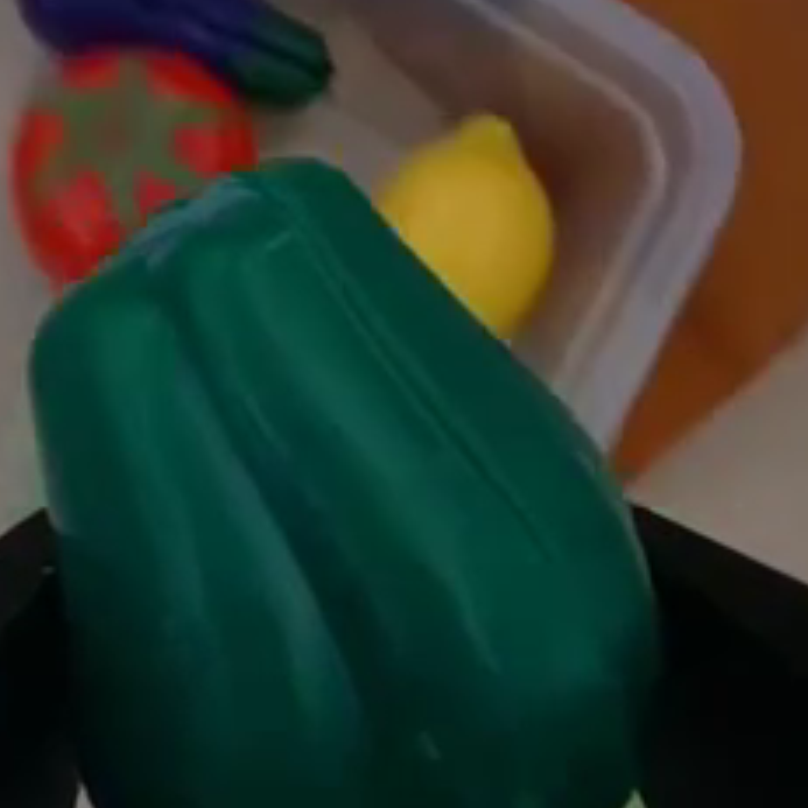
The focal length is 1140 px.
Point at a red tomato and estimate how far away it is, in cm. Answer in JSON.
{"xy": [127, 152], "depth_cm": 22.4}
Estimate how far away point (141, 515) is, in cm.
7.3
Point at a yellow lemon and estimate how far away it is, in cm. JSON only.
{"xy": [480, 222], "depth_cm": 24.1}
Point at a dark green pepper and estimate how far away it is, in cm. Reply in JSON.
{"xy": [337, 596], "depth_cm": 7.0}
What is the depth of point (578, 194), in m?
0.249
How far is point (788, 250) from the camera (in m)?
0.243
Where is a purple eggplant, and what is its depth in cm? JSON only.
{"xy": [159, 5], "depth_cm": 24.6}
